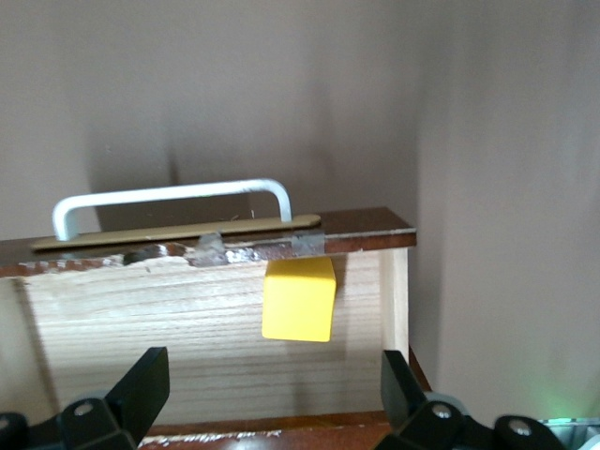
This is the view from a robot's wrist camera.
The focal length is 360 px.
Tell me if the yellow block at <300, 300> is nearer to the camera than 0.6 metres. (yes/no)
Yes.
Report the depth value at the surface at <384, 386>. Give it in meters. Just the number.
0.140
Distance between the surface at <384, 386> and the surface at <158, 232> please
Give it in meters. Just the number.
0.180
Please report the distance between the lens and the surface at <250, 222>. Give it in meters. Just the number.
0.255
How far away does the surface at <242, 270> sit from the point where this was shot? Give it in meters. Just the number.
0.298
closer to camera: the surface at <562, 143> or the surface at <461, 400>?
surface at <562, 143>
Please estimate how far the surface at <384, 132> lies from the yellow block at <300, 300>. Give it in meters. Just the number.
0.217
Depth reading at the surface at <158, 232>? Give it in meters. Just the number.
0.249
